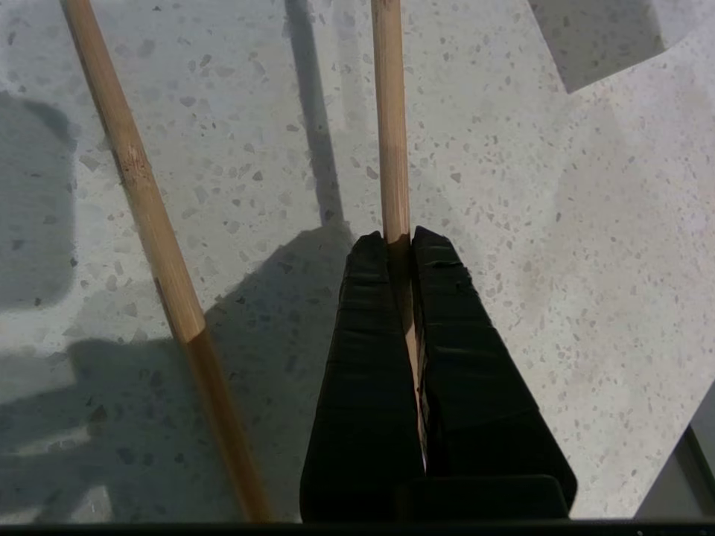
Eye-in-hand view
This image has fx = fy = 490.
| depth reading for pixel (323, 295) | 13 centimeters |
| pixel (611, 240) depth value | 20 centimeters |
| farther of pixel (354, 95) and pixel (61, 228) | Pixel (354, 95) |
| nearest pick (pixel (632, 168), pixel (296, 449)) | Pixel (296, 449) |
| estimated depth of pixel (548, 53) | 18 centimeters |
| dist pixel (61, 228) to pixel (611, 240) | 19 centimeters |
| 3D dist pixel (323, 295) to pixel (632, 168) | 15 centimeters |
